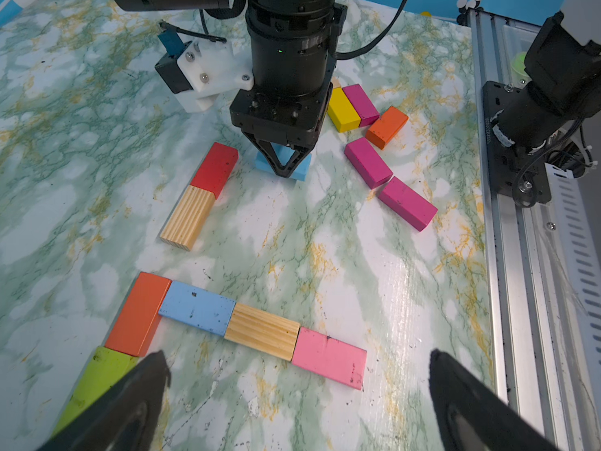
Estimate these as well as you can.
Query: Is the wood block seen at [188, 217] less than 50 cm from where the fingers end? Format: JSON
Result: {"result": true}
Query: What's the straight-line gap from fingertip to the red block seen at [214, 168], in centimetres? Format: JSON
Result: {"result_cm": 24.6}
